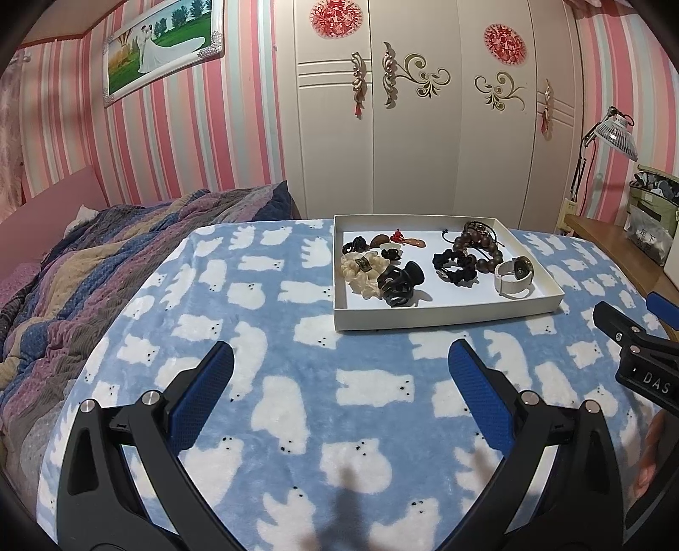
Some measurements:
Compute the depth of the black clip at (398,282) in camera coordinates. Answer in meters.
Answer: 0.309 m.
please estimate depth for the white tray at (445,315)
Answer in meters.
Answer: 0.278 m.
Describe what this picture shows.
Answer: An open gripper faces a shallow white box of small accessories on a blue patterned cloth, in a bedroom with striped walls and a pale wardrobe.
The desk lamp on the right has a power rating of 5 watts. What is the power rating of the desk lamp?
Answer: 5 watts
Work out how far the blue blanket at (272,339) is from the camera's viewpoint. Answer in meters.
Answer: 0.282 m.
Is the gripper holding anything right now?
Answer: No, its jaws are open and empty.
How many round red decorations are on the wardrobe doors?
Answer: Two
